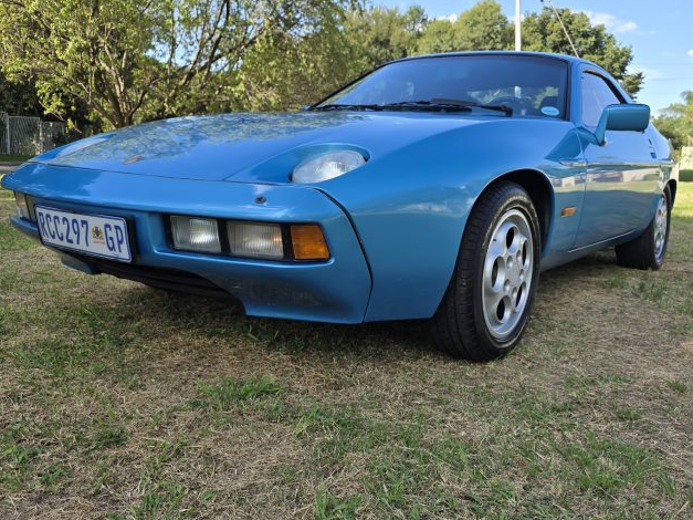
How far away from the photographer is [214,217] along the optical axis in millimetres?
1832

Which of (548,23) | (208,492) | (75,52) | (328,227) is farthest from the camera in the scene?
(548,23)

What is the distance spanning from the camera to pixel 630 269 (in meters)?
4.32

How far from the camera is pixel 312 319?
6.47ft

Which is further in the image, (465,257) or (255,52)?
(255,52)

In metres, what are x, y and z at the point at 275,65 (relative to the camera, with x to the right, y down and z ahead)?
(-1.43, -3.95, 13.50)

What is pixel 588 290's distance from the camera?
3.61 meters

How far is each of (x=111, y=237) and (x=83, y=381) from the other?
45 centimetres

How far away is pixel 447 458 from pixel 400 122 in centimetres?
123

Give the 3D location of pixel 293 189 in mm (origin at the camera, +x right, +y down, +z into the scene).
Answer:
(-145, -192, 1810)

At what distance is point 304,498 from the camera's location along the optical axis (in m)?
1.44

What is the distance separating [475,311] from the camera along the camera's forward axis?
2206 mm

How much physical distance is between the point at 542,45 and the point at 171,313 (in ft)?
125

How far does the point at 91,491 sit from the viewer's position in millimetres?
1454

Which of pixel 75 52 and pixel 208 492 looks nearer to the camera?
pixel 208 492

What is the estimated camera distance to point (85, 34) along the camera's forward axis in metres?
12.0

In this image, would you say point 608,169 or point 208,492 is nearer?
point 208,492

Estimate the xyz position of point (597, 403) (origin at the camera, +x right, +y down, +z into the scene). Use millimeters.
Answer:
(769, 438, 1968)

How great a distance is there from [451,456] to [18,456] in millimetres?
1044

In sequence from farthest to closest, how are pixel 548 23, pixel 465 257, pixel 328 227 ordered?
1. pixel 548 23
2. pixel 465 257
3. pixel 328 227

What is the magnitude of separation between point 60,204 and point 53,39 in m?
11.0

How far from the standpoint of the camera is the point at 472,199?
7.00ft

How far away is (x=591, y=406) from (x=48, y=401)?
1591 millimetres
